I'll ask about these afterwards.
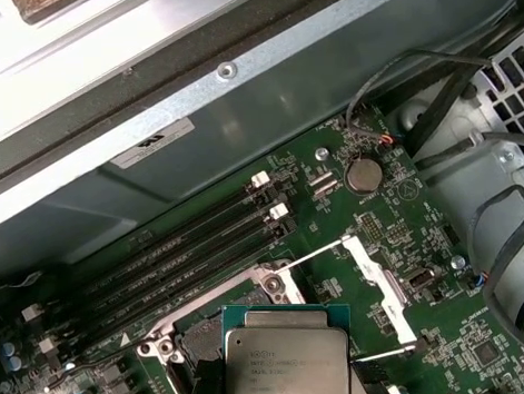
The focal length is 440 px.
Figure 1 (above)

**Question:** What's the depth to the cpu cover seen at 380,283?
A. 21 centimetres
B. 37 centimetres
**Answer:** A.

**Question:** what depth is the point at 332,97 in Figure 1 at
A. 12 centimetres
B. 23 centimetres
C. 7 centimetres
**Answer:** B.

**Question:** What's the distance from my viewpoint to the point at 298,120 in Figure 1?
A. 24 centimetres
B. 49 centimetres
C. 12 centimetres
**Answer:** A.

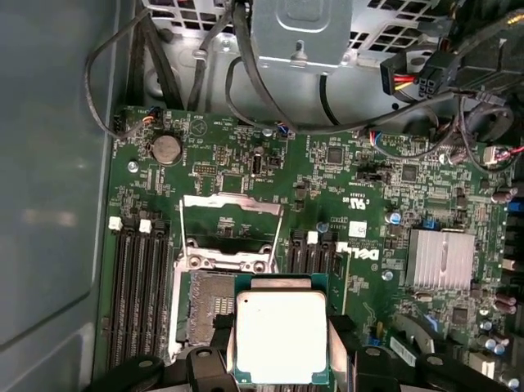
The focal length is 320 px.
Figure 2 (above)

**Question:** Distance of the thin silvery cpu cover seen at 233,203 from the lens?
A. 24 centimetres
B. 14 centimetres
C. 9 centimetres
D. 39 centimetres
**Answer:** A.

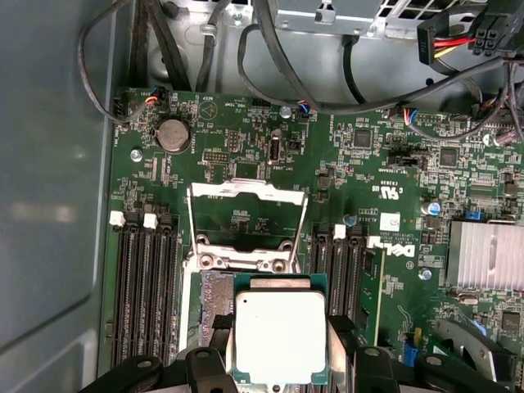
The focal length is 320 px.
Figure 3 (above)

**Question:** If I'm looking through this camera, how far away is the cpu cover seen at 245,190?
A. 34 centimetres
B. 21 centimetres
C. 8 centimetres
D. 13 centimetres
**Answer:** B.

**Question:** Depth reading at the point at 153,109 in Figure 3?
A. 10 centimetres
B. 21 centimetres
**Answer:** B.

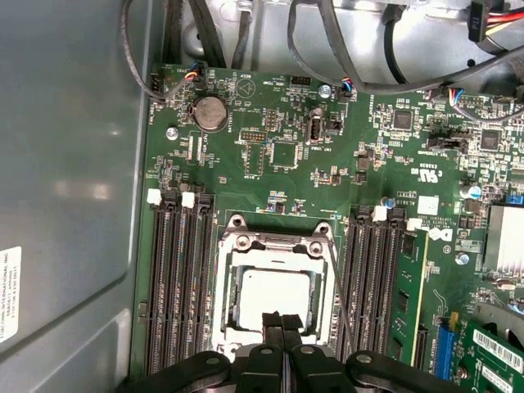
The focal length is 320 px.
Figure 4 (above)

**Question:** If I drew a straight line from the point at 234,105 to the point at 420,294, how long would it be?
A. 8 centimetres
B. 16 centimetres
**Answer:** B.

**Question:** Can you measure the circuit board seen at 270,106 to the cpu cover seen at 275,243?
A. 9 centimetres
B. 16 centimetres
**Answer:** A.

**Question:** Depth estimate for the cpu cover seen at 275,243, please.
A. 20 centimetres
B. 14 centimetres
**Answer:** A.

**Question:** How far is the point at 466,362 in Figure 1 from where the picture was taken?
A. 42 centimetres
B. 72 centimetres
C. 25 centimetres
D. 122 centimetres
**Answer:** C.

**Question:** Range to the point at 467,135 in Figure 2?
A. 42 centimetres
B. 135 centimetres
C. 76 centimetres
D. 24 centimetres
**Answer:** D.

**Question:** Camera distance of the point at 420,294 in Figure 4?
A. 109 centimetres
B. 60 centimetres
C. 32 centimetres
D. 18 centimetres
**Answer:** D.

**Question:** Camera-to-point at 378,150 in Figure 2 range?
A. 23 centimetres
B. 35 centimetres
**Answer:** A.

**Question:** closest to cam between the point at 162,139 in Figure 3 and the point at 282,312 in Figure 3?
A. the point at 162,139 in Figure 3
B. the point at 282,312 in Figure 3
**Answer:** B.

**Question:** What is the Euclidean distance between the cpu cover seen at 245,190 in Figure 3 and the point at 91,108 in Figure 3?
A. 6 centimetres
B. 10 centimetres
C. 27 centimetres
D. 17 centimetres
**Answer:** B.

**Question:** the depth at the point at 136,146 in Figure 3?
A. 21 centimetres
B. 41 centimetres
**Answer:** A.

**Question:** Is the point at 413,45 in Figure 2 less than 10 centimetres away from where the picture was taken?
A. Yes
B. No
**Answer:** B.

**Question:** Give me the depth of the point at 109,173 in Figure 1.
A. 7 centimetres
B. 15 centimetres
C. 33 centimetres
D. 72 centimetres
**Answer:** B.

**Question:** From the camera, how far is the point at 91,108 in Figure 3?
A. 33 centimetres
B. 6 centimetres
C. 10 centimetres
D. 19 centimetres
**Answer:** D.

